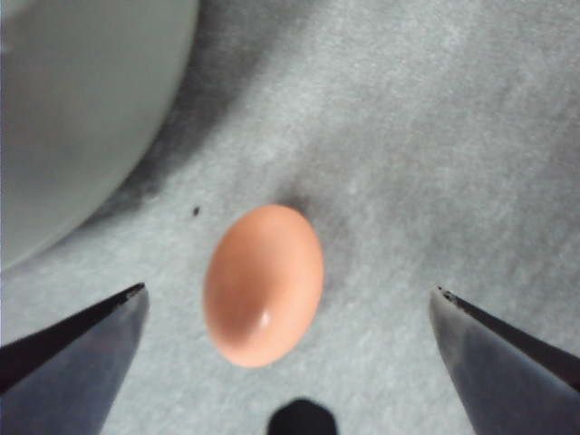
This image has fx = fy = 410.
Which one is less deep in the scene, the egg at column 264, row 285 or the spot at column 17, row 334?
the egg at column 264, row 285
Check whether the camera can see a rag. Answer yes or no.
no
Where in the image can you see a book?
I can't see the book here.
